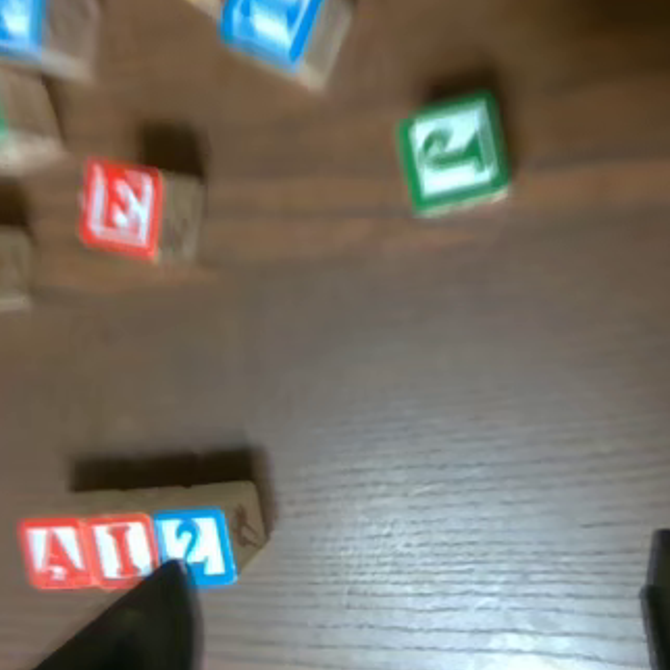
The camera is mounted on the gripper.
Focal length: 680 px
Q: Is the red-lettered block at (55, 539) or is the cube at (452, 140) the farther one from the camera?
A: the red-lettered block
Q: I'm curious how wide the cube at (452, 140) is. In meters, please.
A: about 0.031 meters
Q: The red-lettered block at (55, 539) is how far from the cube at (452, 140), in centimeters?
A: about 21.2 centimeters
